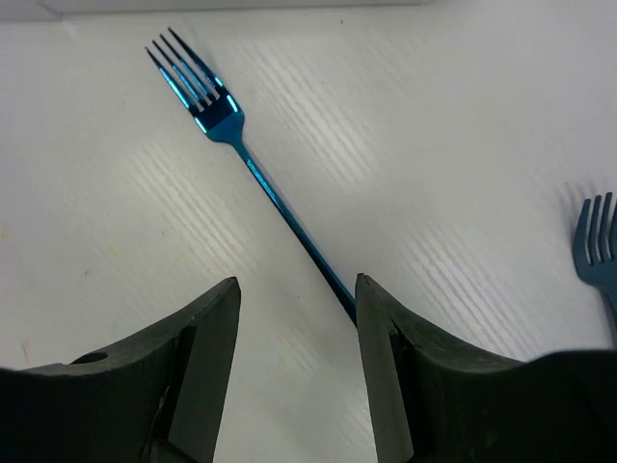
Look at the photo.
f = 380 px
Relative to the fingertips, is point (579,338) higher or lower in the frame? lower
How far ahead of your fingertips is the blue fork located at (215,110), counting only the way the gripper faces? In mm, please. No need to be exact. 96 mm
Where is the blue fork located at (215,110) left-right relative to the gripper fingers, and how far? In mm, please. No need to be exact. 44 mm left
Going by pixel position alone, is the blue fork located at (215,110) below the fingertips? no
